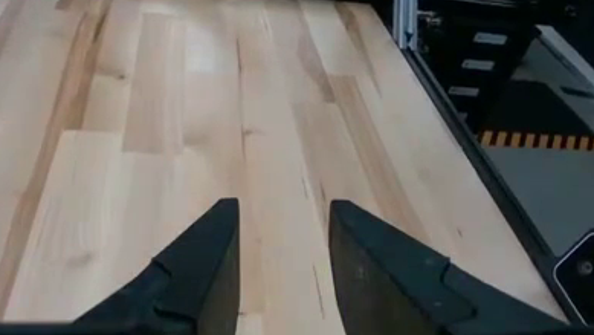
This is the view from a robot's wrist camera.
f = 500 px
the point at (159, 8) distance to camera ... 19.8 inches
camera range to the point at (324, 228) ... 12.9 inches
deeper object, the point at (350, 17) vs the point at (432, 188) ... the point at (350, 17)
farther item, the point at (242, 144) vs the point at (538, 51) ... the point at (538, 51)
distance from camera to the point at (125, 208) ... 11.8 inches
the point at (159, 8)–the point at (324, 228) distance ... 12.4 inches
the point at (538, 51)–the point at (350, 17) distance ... 100.3 inches
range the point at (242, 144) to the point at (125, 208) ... 4.1 inches
